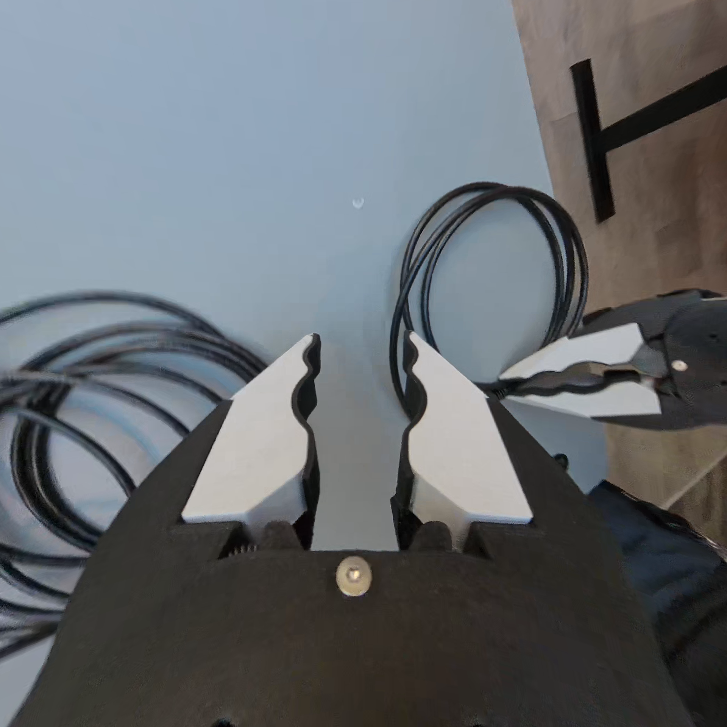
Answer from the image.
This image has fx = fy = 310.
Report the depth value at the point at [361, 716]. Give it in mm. 38 millimeters.
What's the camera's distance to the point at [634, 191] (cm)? 132.7 centimeters.
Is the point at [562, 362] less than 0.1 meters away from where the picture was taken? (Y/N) N.
